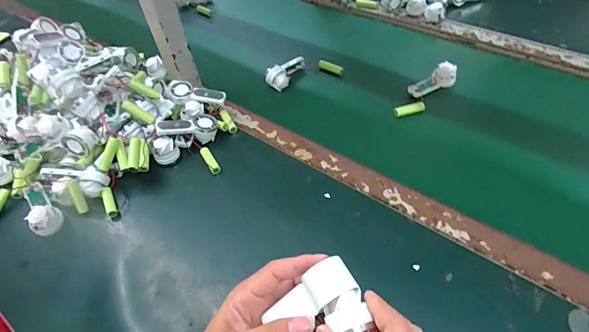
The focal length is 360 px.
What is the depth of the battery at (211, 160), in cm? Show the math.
Edge pixels: (202, 147), (218, 174)
True span ≈ 4.9 cm
Apparent span = √((218 - 202)² + (174 - 147)²) = 31 px
Distance from the camera = focal length · true span / apparent span = 360 · 4.9 / 31 = 56.9 cm
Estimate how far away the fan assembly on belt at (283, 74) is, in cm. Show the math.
Edge pixels: (301, 56), (273, 88)
True span ≈ 8.2 cm
Apparent span = √((301 - 273)² + (88 - 56)²) = 43 px
Distance from the camera = focal length · true span / apparent span = 360 · 8.2 / 43 = 68.7 cm
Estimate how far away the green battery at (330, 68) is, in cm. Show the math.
Edge pixels: (318, 63), (343, 72)
True span ≈ 5.2 cm
Apparent span = √((343 - 318)² + (72 - 63)²) = 27 px
Distance from the camera = focal length · true span / apparent span = 360 · 5.2 / 27 = 69.3 cm
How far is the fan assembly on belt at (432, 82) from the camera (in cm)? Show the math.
Edge pixels: (413, 97), (456, 65)
True span ≈ 9.7 cm
Apparent span = √((456 - 413)² + (97 - 65)²) = 54 px
Distance from the camera = focal length · true span / apparent span = 360 · 9.7 / 54 = 64.7 cm
